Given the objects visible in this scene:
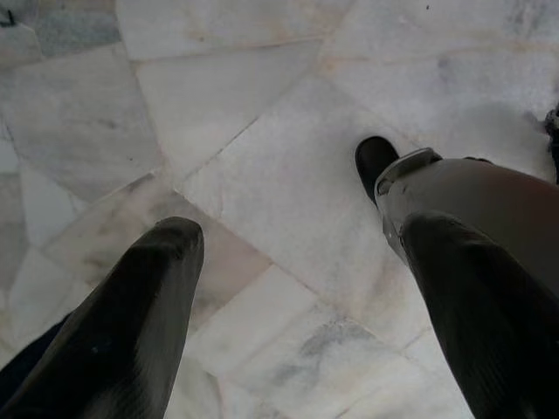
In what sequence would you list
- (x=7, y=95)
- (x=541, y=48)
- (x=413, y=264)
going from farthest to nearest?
(x=7, y=95) → (x=541, y=48) → (x=413, y=264)

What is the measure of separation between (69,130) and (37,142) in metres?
0.079

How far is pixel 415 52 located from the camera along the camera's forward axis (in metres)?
0.560

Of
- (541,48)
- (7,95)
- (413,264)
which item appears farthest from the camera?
(7,95)

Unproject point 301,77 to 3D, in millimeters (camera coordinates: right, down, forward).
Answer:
(31, -220, 590)

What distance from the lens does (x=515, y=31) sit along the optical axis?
21.13 inches

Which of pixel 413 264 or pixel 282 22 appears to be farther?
pixel 282 22

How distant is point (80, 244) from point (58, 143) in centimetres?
20.9

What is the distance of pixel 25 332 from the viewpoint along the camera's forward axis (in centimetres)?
84.6

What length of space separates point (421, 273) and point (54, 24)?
775 mm

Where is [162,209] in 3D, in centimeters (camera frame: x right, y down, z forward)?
(-23.1, 0.0, 68.2)

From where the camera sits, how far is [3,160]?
0.719 metres

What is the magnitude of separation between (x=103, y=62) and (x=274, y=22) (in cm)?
31.4

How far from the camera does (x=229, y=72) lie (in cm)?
60.4

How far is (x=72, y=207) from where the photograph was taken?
0.716 meters

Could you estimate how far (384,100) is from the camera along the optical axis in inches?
22.87

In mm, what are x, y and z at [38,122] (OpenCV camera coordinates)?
(-472, -167, 681)

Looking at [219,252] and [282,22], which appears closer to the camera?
[282,22]

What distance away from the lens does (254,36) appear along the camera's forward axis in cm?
58.5

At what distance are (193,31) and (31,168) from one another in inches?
16.99

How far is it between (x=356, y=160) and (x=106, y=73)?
0.472 metres

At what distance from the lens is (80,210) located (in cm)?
71.5

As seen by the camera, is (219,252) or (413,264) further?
(219,252)
